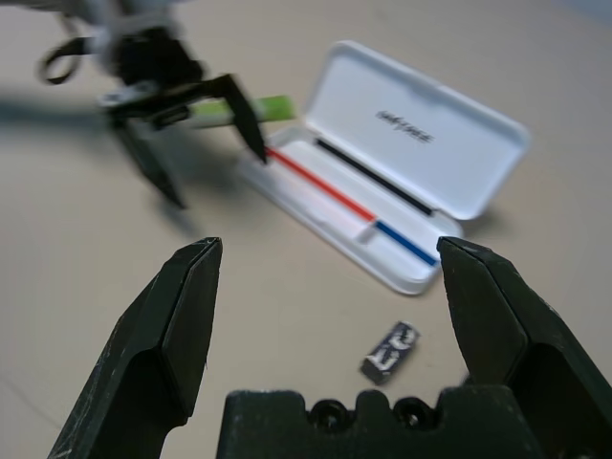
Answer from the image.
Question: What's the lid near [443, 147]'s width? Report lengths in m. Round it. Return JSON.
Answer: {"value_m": 0.09}

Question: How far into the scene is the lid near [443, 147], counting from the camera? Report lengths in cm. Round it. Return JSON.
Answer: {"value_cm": 31}

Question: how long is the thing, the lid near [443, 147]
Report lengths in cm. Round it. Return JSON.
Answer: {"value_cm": 19}

